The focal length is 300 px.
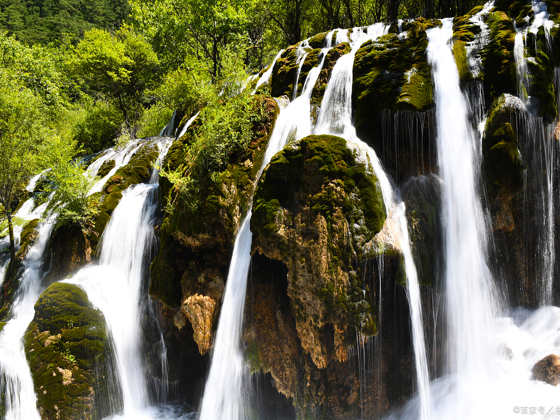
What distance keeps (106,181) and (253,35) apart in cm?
1536

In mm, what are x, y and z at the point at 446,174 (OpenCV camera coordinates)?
(3553, -770, 6488)

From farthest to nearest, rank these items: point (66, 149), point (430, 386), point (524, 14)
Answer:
point (66, 149), point (524, 14), point (430, 386)

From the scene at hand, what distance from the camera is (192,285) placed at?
7057mm

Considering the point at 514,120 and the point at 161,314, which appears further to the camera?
the point at 161,314

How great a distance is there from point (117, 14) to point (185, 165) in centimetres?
6291

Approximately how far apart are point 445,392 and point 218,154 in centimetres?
690

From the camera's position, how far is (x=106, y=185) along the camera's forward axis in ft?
36.6

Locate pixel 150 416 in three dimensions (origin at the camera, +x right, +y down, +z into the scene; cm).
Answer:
(-311, 495, 729)

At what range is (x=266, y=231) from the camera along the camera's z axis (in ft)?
19.6

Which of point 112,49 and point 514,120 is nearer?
point 514,120

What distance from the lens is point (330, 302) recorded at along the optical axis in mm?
5415

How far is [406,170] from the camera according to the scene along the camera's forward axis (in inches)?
271

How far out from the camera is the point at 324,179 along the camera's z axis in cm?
596

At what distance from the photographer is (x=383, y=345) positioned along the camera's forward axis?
5.91 meters

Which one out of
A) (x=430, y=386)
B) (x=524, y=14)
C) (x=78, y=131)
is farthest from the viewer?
(x=78, y=131)

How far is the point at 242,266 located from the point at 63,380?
4.74m

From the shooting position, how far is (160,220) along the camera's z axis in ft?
30.0

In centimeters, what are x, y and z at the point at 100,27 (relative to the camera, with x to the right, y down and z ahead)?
(-2934, -2981, 4956)

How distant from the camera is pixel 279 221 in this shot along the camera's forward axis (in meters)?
5.97

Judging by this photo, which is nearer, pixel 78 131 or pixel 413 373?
pixel 413 373

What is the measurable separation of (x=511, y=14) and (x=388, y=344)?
841 cm

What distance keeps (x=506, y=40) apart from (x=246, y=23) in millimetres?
14865
